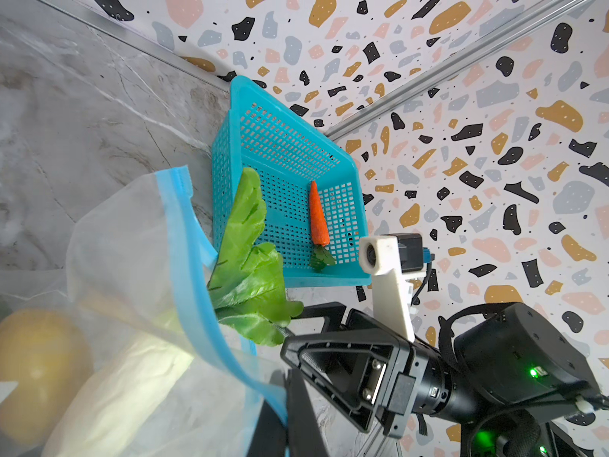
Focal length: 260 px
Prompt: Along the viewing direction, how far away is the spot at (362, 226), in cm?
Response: ~56.7 cm

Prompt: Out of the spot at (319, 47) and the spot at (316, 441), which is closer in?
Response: the spot at (316, 441)

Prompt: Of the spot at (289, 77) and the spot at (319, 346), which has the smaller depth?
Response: the spot at (319, 346)

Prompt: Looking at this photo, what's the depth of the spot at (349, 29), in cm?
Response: ~47.3 cm

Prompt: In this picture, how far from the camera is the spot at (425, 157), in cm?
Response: ~67.4 cm

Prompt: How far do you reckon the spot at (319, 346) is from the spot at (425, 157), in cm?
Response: ~61.5 cm

